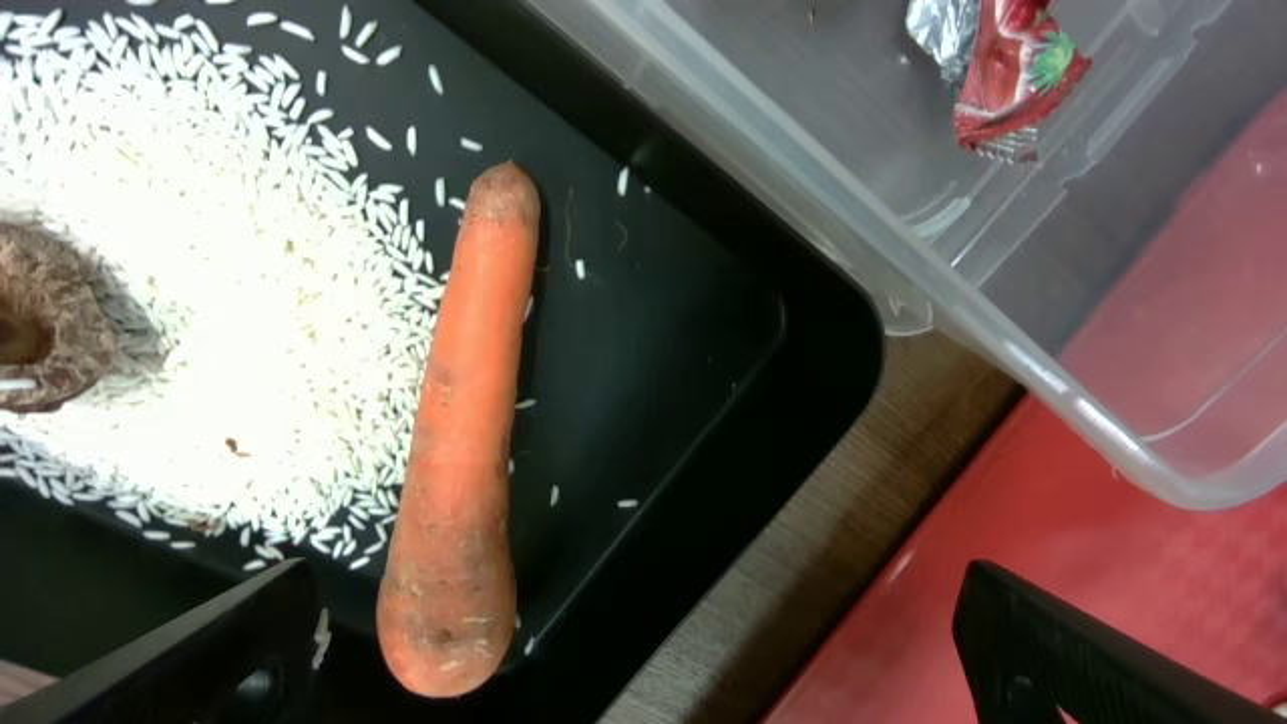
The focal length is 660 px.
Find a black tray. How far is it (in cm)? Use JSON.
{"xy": [704, 352], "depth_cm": 19.7}
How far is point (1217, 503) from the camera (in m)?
0.110
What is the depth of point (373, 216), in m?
0.167
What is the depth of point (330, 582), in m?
0.201
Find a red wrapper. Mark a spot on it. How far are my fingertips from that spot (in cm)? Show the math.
Where the fingertips would meet: at (639, 594), depth ~ 9.5 cm
Red wrapper: at (1030, 67), depth ~ 15.7 cm
Forward = object depth - fingertip depth = 15.7 - 9.5 = 6.2 cm
Right of the fingertips ~ 9.4 cm
Down from the fingertips ~ -10.5 cm
Total distance = sqrt(forward**2 + right**2 + down**2) = sqrt(6.2**2 + 9.4**2 + (-10.5)**2) = 15.4 cm
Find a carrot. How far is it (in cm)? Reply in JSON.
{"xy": [445, 614], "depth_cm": 17.0}
